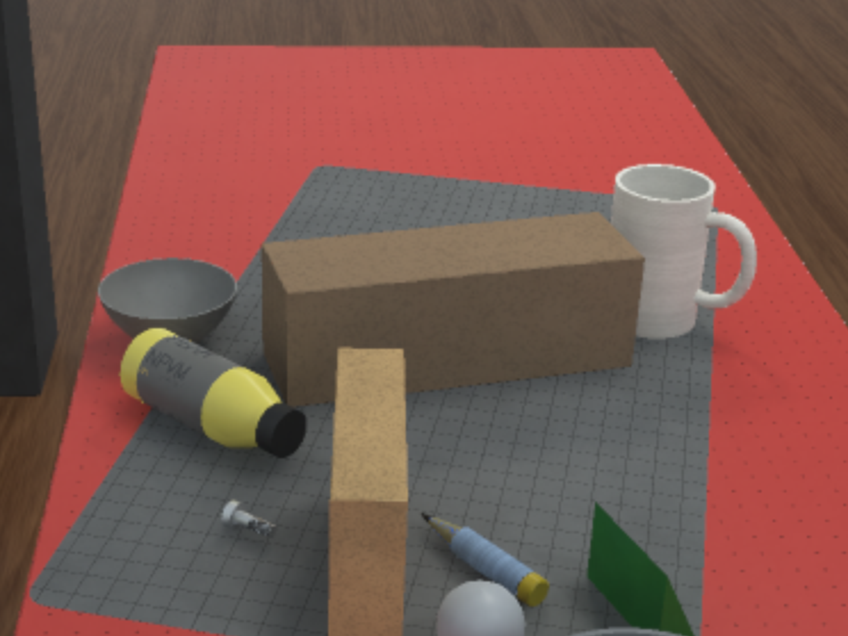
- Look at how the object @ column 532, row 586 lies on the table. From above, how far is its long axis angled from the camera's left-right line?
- around 48°
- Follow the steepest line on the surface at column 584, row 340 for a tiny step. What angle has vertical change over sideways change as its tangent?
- around 90°
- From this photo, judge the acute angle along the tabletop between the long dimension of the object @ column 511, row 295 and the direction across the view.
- around 17°
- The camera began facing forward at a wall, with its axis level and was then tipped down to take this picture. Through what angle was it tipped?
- around 27°
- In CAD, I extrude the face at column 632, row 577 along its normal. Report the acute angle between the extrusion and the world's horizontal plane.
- around 0°
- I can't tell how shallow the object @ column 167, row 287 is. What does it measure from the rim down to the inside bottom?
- around 0.04 m
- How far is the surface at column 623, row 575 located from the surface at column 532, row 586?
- around 0.05 m
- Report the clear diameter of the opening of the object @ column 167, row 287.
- around 0.09 m
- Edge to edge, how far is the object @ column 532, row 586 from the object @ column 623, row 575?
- around 0.03 m
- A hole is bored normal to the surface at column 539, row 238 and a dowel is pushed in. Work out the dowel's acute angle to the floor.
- around 90°
